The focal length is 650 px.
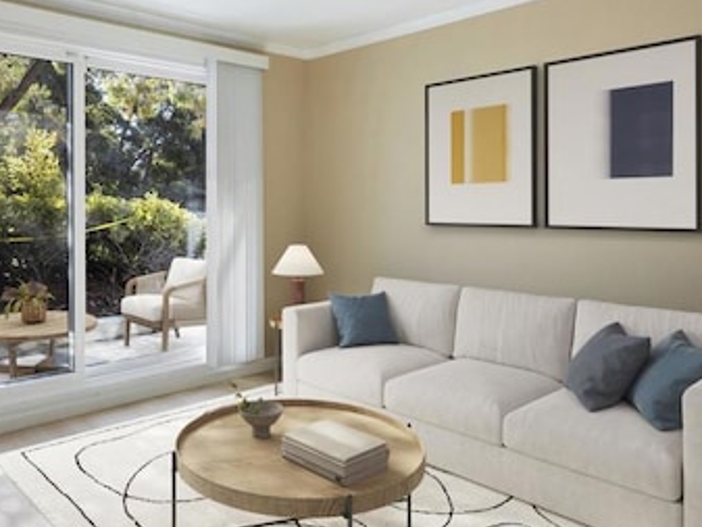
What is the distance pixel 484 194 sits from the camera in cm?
417

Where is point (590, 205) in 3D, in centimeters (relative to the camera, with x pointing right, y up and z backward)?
(128, 33, -374)

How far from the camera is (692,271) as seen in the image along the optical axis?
11.4ft

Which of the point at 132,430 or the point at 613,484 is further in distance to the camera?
the point at 132,430

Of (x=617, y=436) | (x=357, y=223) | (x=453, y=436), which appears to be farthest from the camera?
(x=357, y=223)

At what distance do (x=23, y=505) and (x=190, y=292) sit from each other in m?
2.06

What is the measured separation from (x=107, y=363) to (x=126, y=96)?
1.80 meters

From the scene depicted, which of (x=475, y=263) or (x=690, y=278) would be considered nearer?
(x=690, y=278)

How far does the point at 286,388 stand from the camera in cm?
409

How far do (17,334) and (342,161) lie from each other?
2.60 meters

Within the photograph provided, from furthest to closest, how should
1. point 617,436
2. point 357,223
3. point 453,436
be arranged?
point 357,223
point 453,436
point 617,436

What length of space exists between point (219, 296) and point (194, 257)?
34 cm

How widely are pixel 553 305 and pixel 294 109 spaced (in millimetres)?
2618

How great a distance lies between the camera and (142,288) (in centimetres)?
442

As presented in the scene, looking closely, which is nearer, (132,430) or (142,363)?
(132,430)

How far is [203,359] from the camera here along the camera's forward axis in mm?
4743

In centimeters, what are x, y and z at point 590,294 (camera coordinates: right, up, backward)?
(129, -16, -383)

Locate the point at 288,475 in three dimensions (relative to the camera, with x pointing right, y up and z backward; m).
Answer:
(-0.22, -0.71, -2.27)

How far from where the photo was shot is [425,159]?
4.45 metres

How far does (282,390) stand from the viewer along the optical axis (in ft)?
14.3

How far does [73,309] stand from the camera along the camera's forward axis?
3995 millimetres

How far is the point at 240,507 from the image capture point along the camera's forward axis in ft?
6.89

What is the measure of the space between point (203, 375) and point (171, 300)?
1.91 ft
